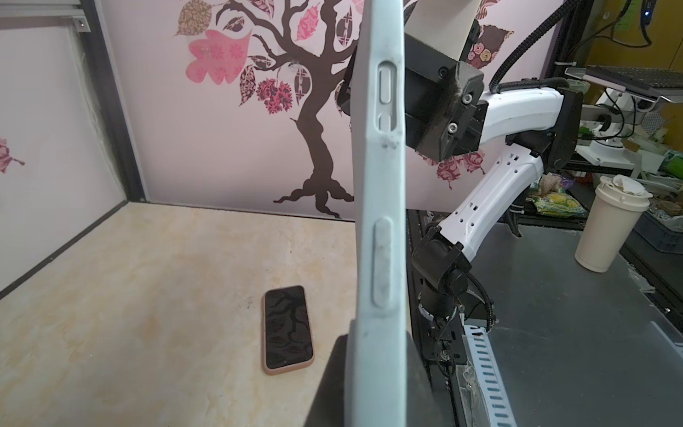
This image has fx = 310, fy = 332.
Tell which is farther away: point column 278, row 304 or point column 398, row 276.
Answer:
Point column 278, row 304.
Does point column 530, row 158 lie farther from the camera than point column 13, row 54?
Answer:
No.
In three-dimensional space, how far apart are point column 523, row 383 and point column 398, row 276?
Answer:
53.5 centimeters.
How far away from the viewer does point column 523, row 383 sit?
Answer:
47.1 centimeters.
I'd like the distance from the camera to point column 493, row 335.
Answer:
53.4 centimeters.
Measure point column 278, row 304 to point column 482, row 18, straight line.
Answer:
66.7 centimeters.
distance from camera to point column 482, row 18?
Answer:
58.6 centimeters.
